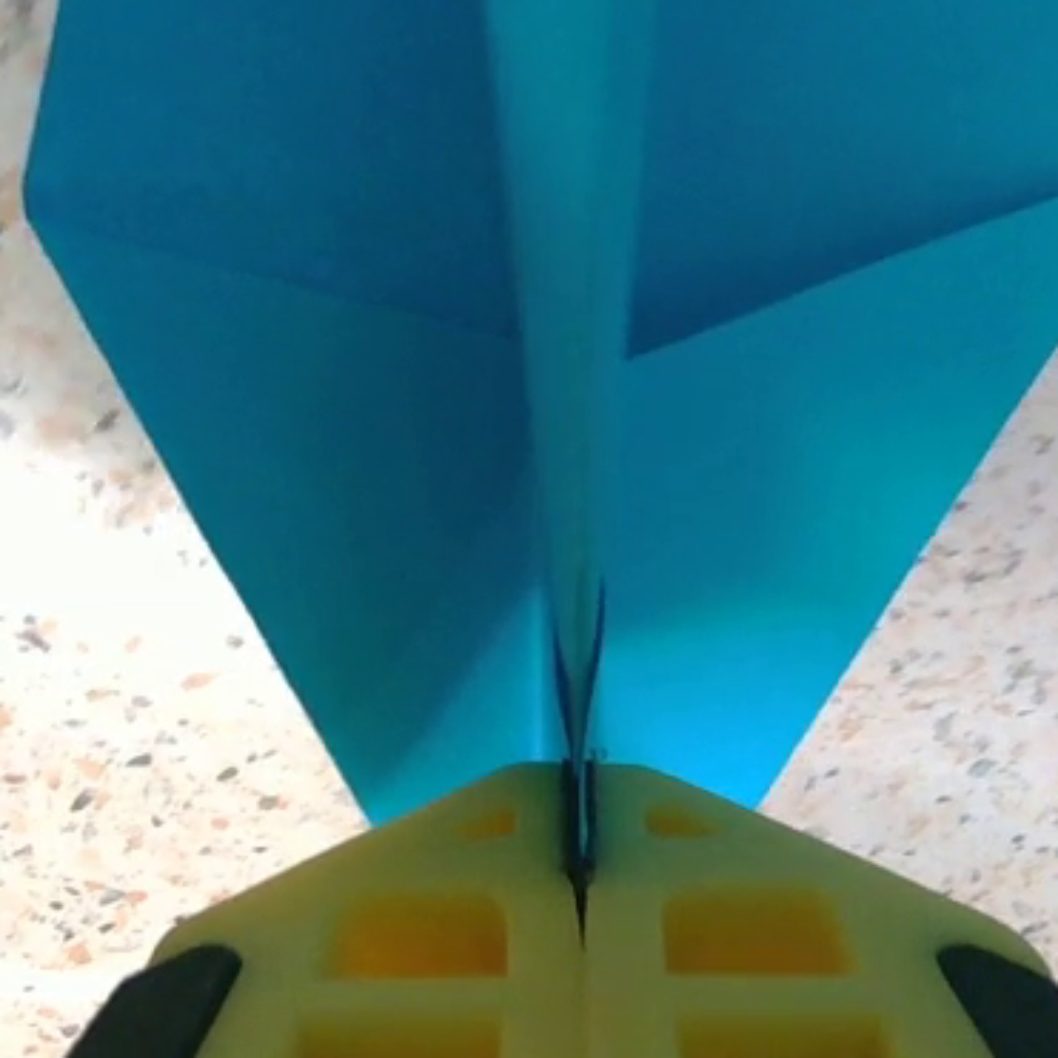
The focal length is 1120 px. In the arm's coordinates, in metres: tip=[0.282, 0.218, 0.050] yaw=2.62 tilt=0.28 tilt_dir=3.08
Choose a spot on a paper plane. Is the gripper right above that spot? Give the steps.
Paper plane: at (594, 229)
Where the gripper would land: (510, 632)
Error right in the picture ≈ 0.010 m
Error up in the picture ≈ 0.044 m
Picture right, in the arm's axes = (cos(yaw), sin(yaw)) = (cos(2.62), sin(2.62)) = (-0.867, 0.498)
Picture up, in the arm's axes = (-sin(yaw), cos(yaw)) = (-0.498, -0.867)
Move = error right * picture right + error up * picture up = 0.010 * (-0.867, 0.498) + 0.044 * (-0.498, -0.867) = (-0.031, -0.033) m
New position = tip + move = (0.282, 0.218) + (-0.031, -0.033) = (0.251, 0.185) m
Distance to move = sqrt((-0.031)^2 + (-0.033)^2) = 0.045 m
Lined up (within 0.02 m)? 0.045 >= 0.02, so no
